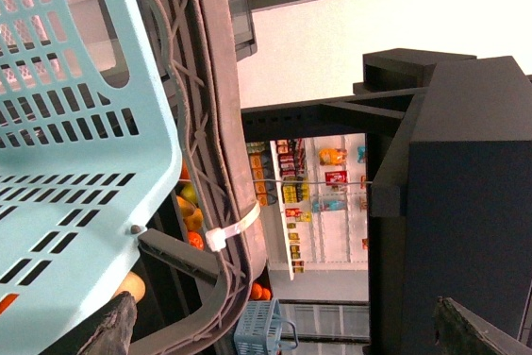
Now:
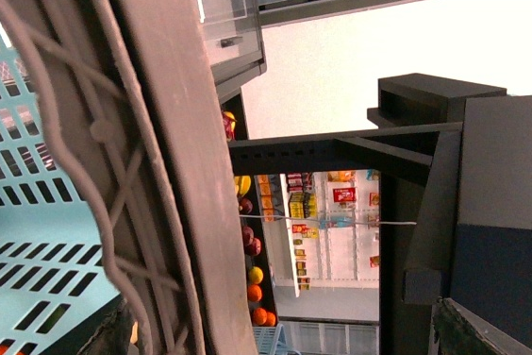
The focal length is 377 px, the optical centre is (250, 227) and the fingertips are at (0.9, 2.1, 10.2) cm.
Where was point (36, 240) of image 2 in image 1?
[63, 172]
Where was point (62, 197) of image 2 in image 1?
[84, 136]
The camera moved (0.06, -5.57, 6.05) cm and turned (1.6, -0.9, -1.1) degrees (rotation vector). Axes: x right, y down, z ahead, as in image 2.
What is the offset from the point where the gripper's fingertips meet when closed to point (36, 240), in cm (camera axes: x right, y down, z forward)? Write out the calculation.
In image 1: (63, 172)
Lens distortion: small
Corrected for the turn = (63, 172) rotated by (-1.6, 0.9, 1.1) degrees = (72, 180)
Disparity in y = 180 - 240 = -60 px
Pixels from centre = 180 - 227 = -47 px
Depth = (focal length · move down - pixels from centre · move ahead) / disparity = (377 · (-5.57) - (-47) · 6.05) / (-60) = (-2099.89 - (-284.35)) / (-60) = -1815.54 / (-60) = 30.3 cm
Right of the camera = (x - centre x) · depth / focal length = (36 - 250) · 30.3 / 377 = -17.2 cm
Down from the camera = (y - centre y) · depth / focal length = (240 - 227) · 30.3 / 377 = 1.0 cm
From the fingertips = (right, down, depth) - fingertips = (-17.2, 1.0, 30.3) - (0.9, 2.1, 10.2) = (-18.1, -1.1, 20.1) cm
Is that point where the fingertips would close? no
